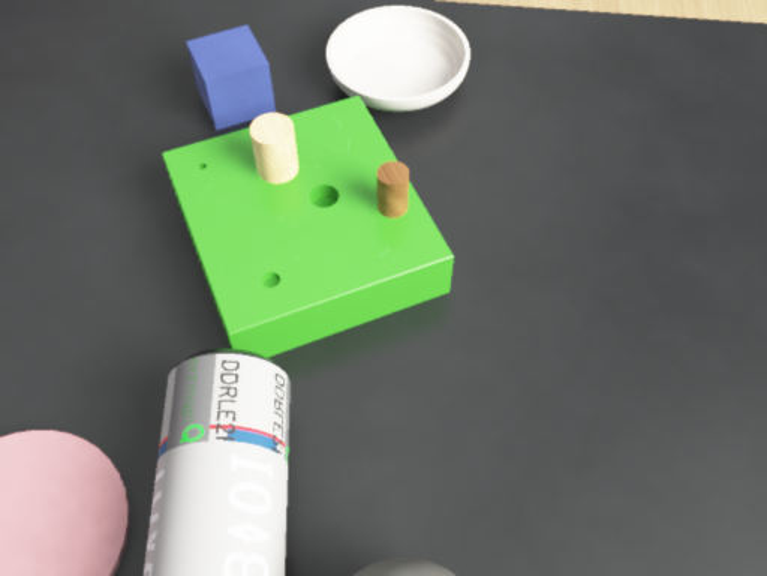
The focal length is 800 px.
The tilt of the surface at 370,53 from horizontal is 1 degree.
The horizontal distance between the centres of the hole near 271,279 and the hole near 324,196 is 6 centimetres.
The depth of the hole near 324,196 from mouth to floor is 1 centimetre.
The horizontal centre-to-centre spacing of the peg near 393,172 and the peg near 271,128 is 7 centimetres.
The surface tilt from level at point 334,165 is 0 degrees.
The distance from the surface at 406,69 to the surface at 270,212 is 16 centimetres.
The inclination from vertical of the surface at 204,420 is 82 degrees.
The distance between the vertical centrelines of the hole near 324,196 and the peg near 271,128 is 3 centimetres.
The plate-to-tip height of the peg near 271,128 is 3 centimetres.
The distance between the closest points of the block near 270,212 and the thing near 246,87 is 4 centimetres.
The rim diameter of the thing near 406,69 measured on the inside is 8 centimetres.
